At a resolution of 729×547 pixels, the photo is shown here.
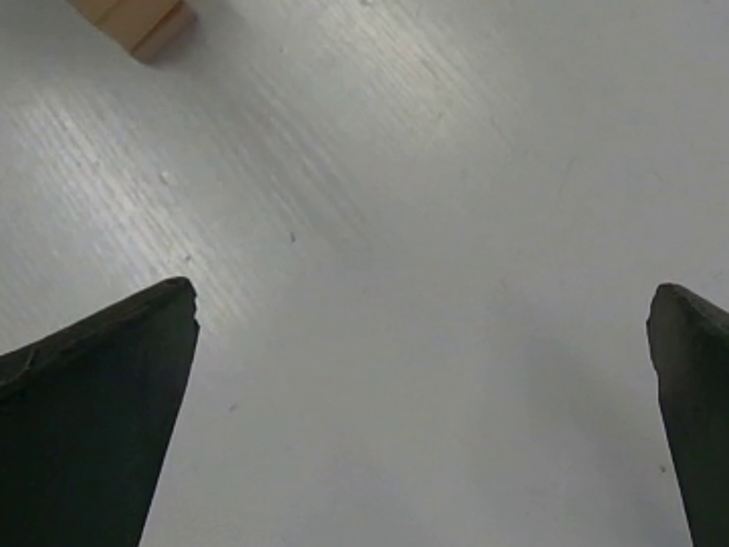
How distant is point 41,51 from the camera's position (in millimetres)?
328

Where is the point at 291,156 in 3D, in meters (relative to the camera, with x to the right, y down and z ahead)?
(-0.028, -0.046, 0.312)

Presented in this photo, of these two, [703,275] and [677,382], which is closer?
[677,382]

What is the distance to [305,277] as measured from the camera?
31.0 centimetres

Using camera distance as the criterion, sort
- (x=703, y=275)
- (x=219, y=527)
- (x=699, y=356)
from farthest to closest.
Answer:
(x=219, y=527) → (x=703, y=275) → (x=699, y=356)

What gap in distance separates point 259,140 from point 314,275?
5.7 cm

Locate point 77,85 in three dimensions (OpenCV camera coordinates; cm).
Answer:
(-11.4, -7.6, 32.5)

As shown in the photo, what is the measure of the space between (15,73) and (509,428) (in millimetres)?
241

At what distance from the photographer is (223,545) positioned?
31.1 centimetres

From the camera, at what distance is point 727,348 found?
10.5 cm

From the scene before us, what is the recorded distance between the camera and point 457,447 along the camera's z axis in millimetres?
300

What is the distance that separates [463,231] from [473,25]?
82 millimetres

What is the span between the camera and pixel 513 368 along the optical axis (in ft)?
0.976

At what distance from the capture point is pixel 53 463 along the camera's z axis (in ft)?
0.346

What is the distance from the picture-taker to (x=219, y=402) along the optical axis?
12.32 inches

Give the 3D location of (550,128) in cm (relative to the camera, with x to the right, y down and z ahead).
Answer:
(7.2, -5.6, 29.8)

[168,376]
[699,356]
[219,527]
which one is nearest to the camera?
[699,356]

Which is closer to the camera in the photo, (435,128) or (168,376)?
(168,376)

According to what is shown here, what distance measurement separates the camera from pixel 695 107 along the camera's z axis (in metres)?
0.290

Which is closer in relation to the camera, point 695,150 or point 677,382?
point 677,382

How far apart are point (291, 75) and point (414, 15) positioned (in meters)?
0.054

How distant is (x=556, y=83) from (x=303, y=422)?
6.35 inches

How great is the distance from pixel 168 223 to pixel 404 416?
11.8 centimetres
